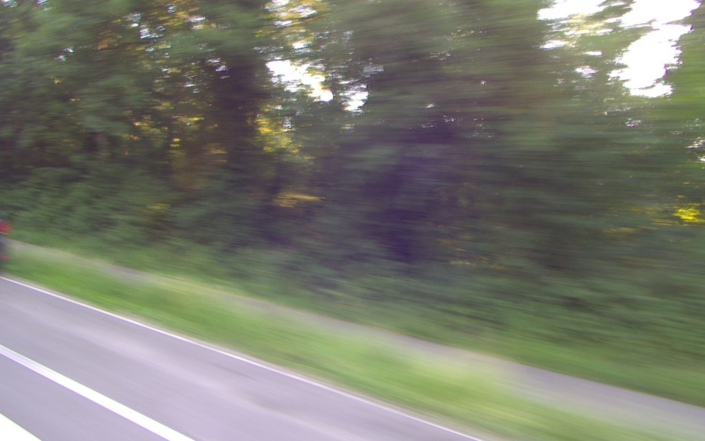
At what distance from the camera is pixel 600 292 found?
28.1ft

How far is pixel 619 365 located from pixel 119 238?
46.4 feet

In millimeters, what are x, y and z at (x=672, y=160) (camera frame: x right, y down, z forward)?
(4931, -894, 7191)

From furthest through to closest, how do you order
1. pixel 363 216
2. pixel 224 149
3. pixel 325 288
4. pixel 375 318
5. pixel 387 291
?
1. pixel 224 149
2. pixel 363 216
3. pixel 325 288
4. pixel 387 291
5. pixel 375 318

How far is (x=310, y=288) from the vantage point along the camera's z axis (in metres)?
11.6

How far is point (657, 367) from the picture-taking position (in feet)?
24.9

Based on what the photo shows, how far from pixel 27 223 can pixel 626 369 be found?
2016 cm

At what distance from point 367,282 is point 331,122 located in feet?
11.3

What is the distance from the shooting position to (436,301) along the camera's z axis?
32.4 ft

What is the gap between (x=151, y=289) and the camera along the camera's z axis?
26.4 feet

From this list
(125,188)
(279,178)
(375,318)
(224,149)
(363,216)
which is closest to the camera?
(375,318)

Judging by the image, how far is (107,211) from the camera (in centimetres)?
1658

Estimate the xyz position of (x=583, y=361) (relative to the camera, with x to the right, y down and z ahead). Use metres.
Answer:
(3.70, 2.17, 7.40)

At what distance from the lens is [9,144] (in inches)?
864

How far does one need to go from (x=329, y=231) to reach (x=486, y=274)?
4535 mm

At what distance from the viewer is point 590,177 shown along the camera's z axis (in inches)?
361

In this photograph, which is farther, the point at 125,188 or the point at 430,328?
the point at 125,188

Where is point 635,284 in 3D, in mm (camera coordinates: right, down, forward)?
(5334, 1160, 8731)

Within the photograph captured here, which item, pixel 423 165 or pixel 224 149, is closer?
pixel 423 165

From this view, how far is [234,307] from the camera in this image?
704 centimetres

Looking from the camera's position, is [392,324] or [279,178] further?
[279,178]

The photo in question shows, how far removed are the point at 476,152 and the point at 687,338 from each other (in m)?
4.64

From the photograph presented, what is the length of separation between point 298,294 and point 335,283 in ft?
2.86
